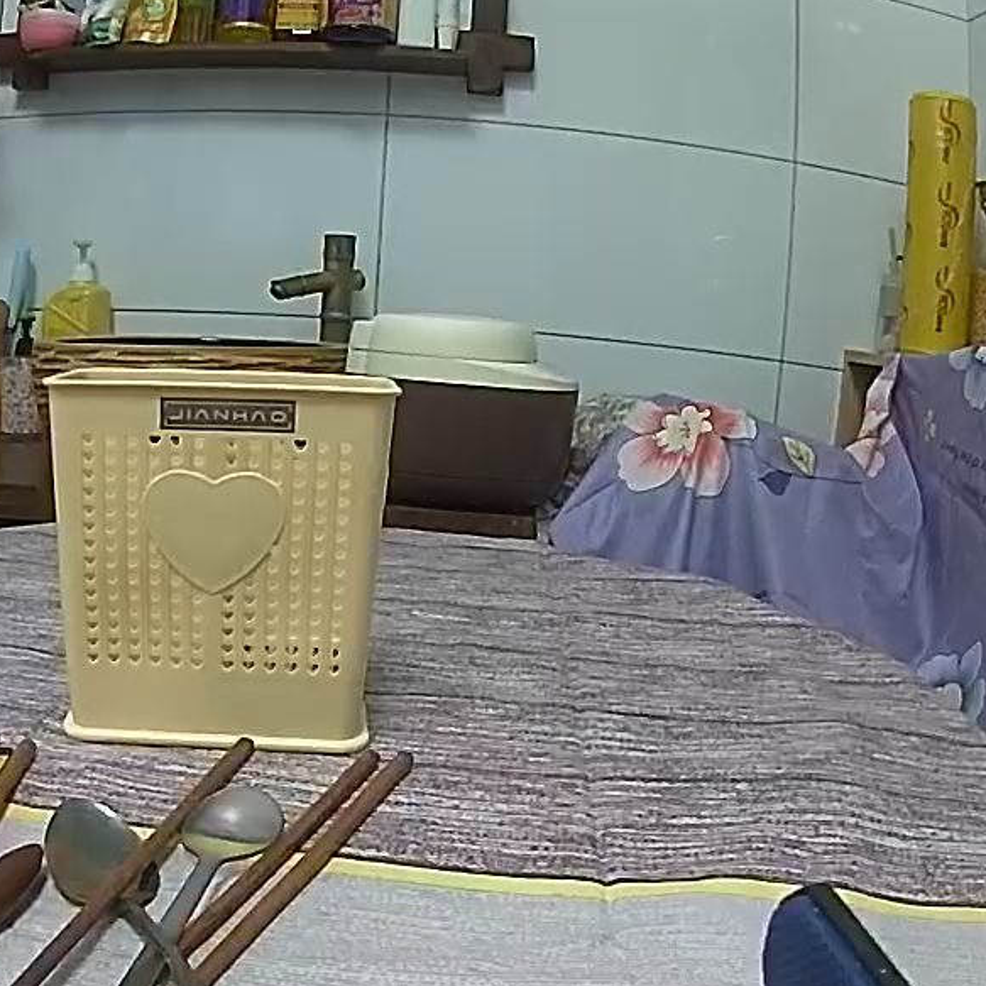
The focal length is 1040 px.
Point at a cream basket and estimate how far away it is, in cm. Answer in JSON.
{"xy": [219, 558], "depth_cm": 41.8}
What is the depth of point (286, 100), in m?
1.355
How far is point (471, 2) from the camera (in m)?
1.282
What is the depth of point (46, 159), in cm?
140.1
